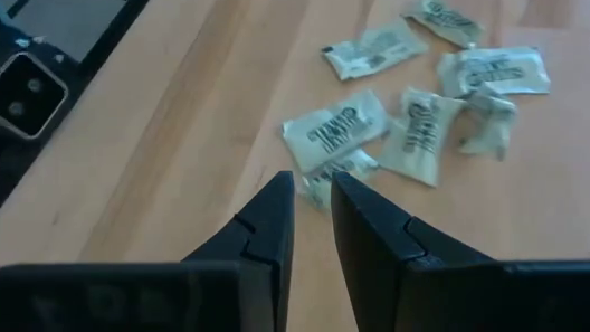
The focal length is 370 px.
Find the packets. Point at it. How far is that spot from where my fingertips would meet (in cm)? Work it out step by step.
Where the fingertips would meet: at (319, 190), depth ≈ 10.9 cm
Packets: at (420, 121), depth ≈ 20.4 cm
Forward = object depth − fingertip depth = 20.4 − 10.9 = 9.5 cm
Right of the fingertips ≈ 6.6 cm
Down from the fingertips ≈ -2.3 cm
Straight-line distance = √(forward² + right² + down²) = √(9.5² + 6.6² + (-2.3)²) = 11.8 cm
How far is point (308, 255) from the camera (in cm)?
17.9
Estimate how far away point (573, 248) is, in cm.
16.4
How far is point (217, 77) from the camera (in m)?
0.252
